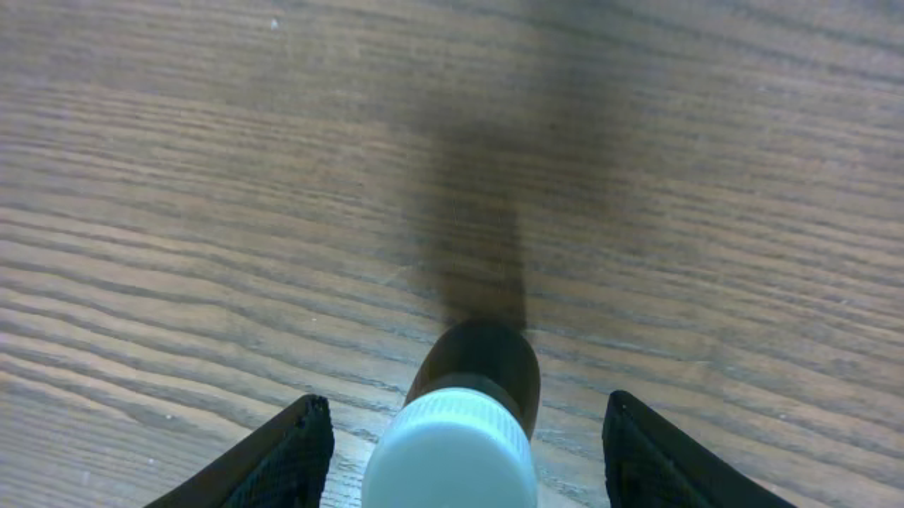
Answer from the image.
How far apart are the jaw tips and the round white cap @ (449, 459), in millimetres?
Around 22 millimetres.
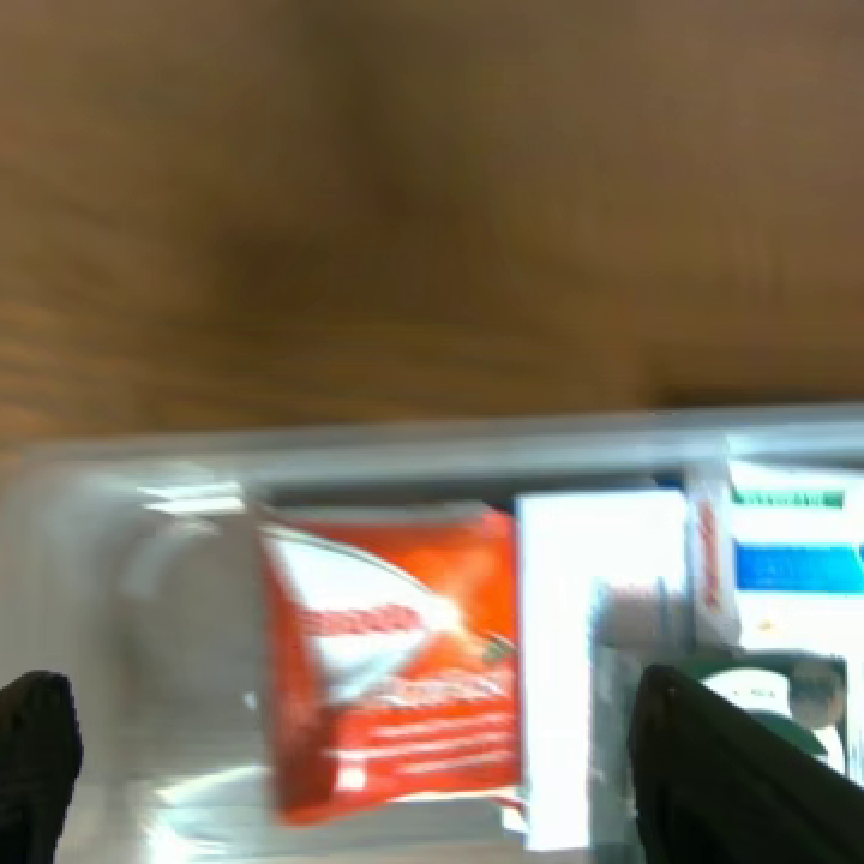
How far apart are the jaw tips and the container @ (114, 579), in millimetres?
Around 160 millimetres.
